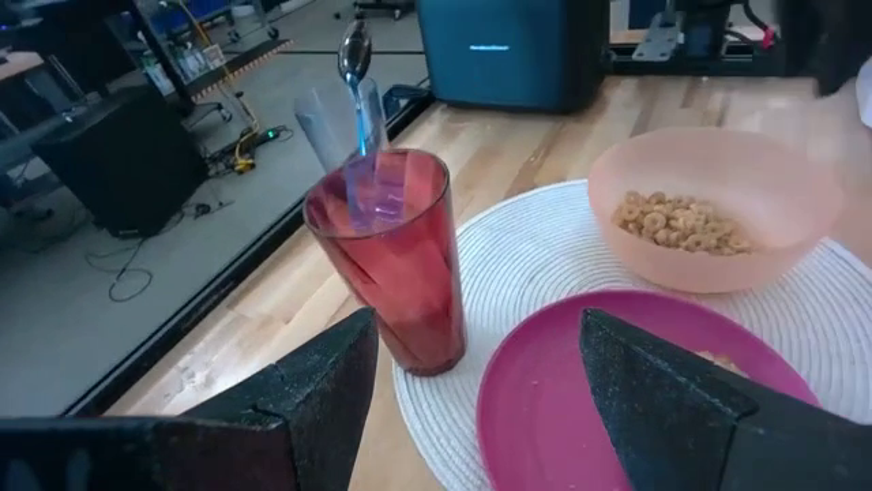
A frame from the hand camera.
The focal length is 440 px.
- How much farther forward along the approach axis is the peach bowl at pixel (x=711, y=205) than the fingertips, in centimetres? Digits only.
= 29.9
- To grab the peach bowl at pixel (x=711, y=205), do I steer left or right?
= right
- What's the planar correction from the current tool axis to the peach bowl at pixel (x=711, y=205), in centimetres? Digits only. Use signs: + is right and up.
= [24.0, -4.4]
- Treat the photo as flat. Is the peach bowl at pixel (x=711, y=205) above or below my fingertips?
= above
